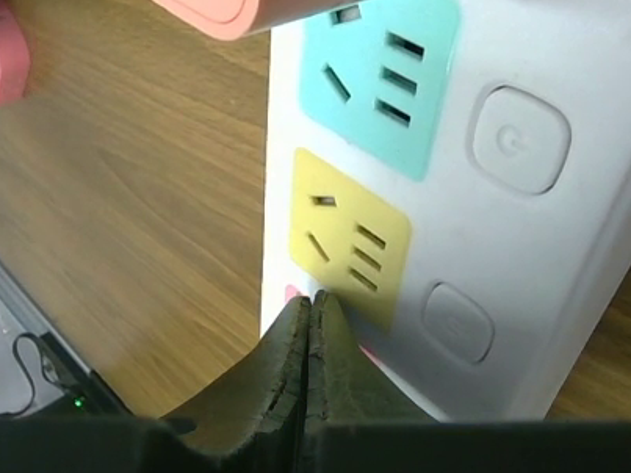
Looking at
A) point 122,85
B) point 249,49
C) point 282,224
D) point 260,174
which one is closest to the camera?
point 282,224

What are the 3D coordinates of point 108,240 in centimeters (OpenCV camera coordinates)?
(-11.6, 0.2, 35.1)

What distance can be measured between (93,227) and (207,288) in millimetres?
122

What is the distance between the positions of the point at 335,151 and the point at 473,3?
4.4 cm

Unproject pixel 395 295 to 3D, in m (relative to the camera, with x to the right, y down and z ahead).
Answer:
(0.017, 0.012, 0.128)

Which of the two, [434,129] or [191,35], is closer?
[434,129]

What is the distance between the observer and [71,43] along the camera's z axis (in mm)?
276

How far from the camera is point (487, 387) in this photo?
0.389 ft

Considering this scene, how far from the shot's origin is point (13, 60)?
0.320 m

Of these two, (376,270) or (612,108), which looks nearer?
(612,108)

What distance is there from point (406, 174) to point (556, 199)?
29 mm

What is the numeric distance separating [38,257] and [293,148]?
16.61 inches

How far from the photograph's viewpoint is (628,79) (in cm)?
7.7

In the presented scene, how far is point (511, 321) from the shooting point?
0.352 feet

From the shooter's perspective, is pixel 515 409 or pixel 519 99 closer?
pixel 519 99

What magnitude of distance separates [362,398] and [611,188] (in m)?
0.045

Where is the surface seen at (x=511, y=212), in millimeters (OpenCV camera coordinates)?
(32, -4, 99)

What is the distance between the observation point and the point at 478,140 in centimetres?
9.8

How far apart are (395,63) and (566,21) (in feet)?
0.102

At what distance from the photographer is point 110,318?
16.36 inches

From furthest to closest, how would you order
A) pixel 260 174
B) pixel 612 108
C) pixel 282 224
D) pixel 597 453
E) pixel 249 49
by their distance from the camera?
1. pixel 260 174
2. pixel 249 49
3. pixel 282 224
4. pixel 612 108
5. pixel 597 453

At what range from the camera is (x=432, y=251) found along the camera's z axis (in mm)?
115

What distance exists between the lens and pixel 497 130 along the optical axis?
9.5cm
